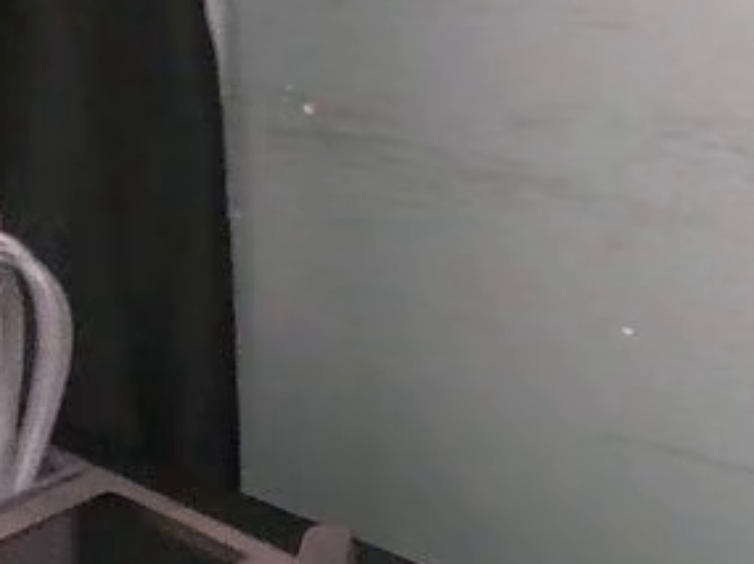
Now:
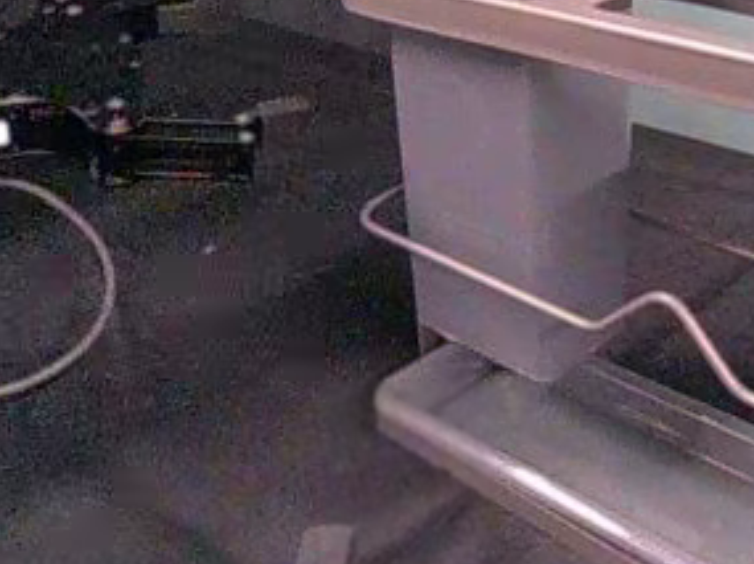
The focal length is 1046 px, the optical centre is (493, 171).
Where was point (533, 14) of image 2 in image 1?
out of view
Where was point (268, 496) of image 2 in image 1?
out of view
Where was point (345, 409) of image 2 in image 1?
out of view
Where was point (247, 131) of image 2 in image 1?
out of view
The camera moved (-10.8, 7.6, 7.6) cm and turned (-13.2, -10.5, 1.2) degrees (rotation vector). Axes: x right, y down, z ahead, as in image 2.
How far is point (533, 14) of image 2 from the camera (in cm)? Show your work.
In image 1: out of view, so can't triangulate
Estimated depth ~ 24.8 cm
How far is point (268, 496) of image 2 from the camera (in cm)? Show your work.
In image 1: out of view, so can't triangulate
Estimated depth ~ 32.9 cm
